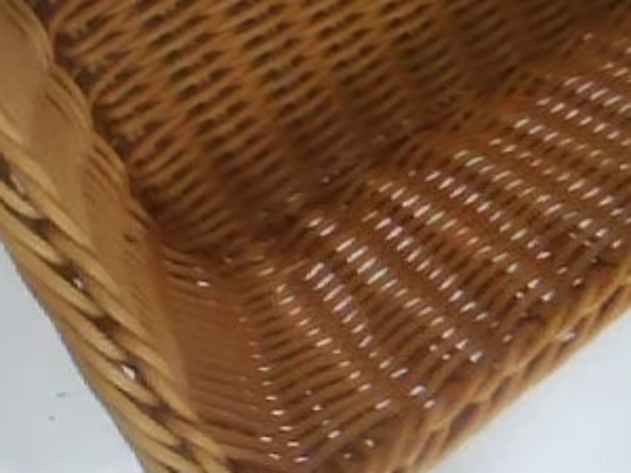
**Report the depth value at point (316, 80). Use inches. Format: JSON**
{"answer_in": 12.3}

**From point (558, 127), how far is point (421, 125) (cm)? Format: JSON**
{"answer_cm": 4.1}

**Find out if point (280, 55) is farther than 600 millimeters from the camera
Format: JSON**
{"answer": false}

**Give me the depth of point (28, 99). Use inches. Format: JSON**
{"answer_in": 9.1}

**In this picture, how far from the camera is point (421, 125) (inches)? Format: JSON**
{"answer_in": 13.2}

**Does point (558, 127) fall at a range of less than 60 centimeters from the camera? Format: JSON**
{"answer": true}

